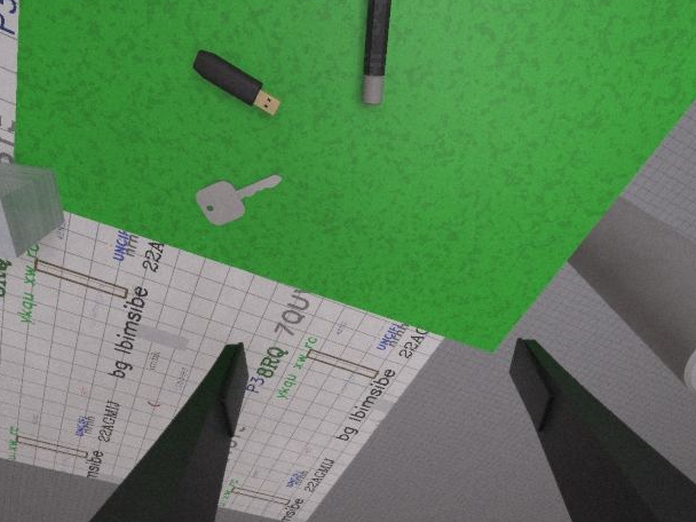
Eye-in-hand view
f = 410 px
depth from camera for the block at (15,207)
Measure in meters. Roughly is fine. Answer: 0.21m
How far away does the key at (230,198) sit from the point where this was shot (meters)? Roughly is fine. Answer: 0.24m
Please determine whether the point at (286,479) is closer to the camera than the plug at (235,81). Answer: no
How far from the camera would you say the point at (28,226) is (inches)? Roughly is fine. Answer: 9in
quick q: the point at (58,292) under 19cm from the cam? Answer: no
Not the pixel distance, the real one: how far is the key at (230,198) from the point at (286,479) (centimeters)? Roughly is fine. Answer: 29cm
